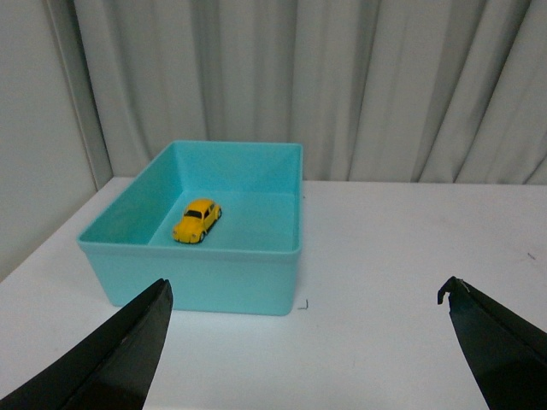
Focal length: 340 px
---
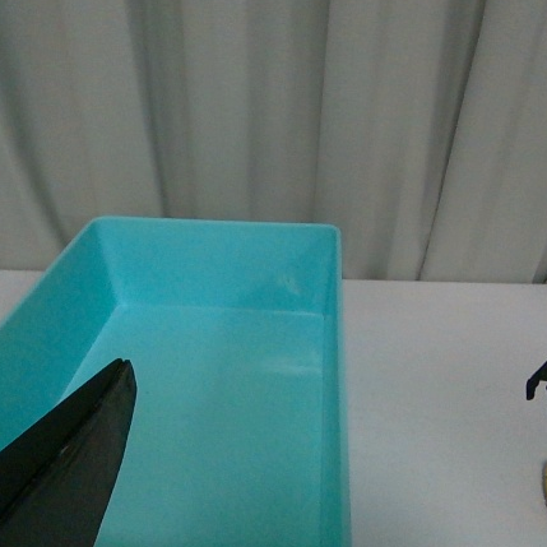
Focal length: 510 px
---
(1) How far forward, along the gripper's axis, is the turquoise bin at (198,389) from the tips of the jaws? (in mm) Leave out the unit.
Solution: 244
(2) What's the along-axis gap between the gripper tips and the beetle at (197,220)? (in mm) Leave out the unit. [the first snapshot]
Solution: 358
